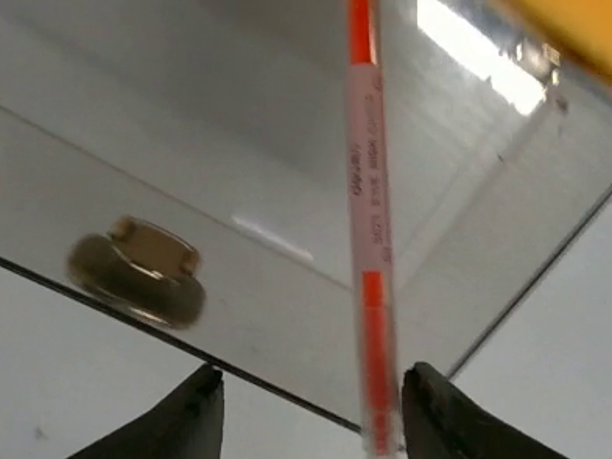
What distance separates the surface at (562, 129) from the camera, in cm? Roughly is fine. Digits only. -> 27
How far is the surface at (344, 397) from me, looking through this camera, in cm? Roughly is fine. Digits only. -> 33
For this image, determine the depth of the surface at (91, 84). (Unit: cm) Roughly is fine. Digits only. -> 27
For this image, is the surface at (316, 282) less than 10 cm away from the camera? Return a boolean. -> false
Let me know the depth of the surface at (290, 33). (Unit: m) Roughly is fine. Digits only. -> 0.26
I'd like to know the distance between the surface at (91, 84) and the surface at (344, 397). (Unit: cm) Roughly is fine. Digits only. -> 20
